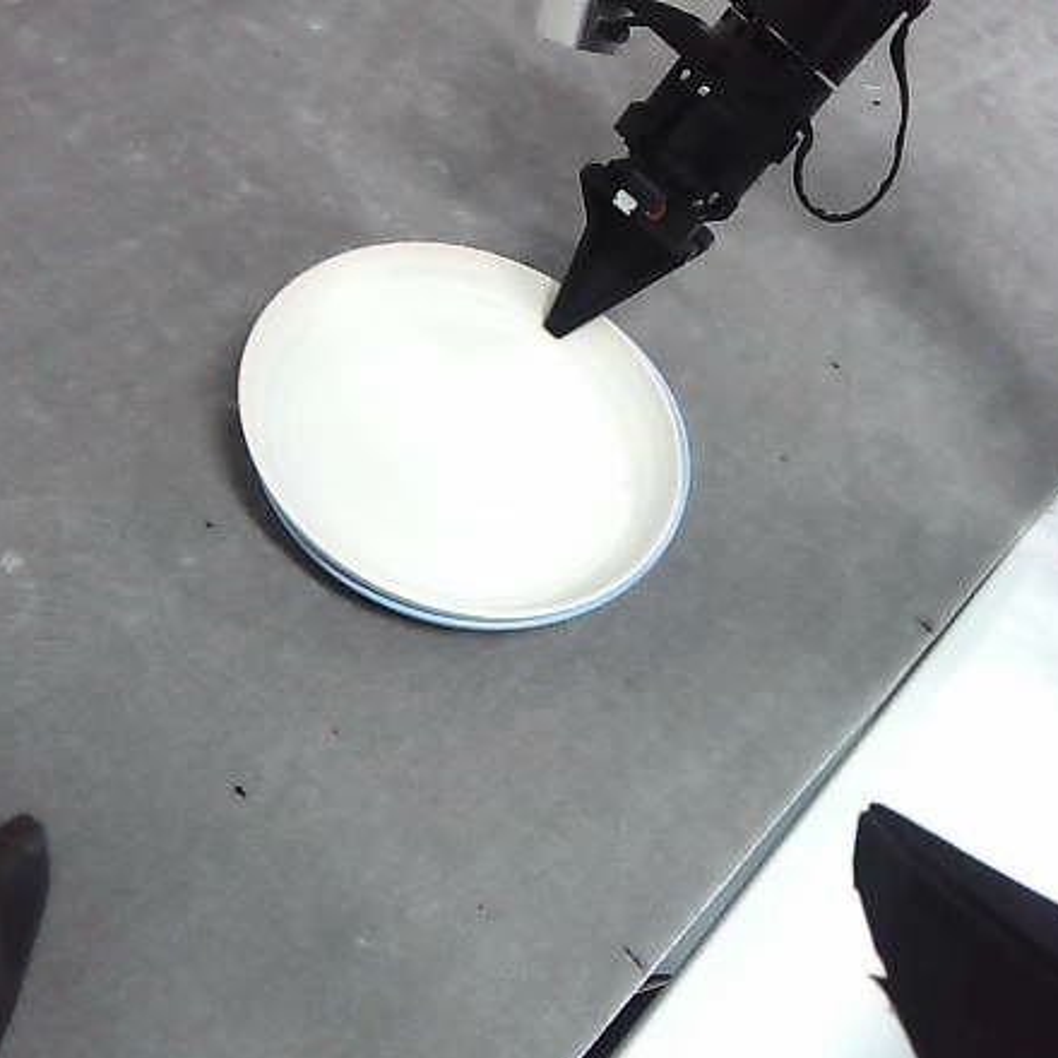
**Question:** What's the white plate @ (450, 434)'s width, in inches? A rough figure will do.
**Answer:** 8 in.

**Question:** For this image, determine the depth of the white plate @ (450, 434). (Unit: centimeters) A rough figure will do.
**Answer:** 51 cm.

